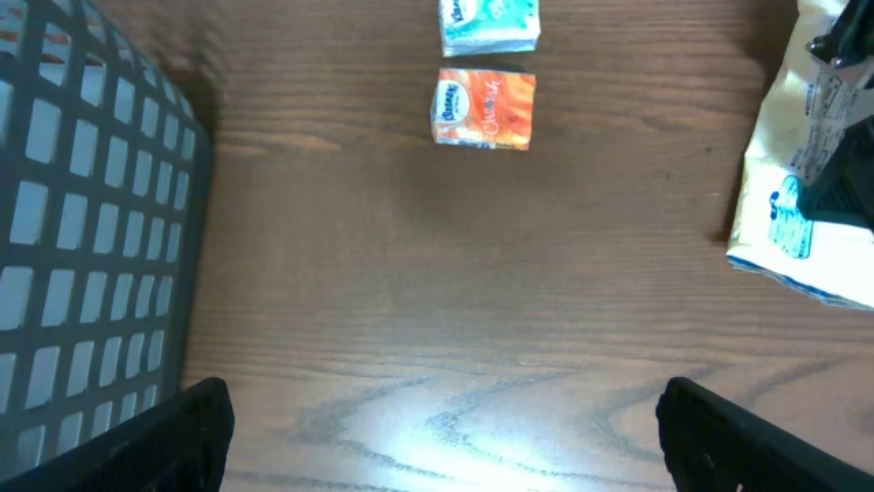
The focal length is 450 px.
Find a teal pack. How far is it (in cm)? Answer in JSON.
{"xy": [486, 26], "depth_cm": 33.3}
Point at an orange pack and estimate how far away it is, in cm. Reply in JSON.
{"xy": [484, 97], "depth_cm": 32.8}
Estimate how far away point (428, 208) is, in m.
0.348
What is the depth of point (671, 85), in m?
0.350
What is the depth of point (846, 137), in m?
0.260
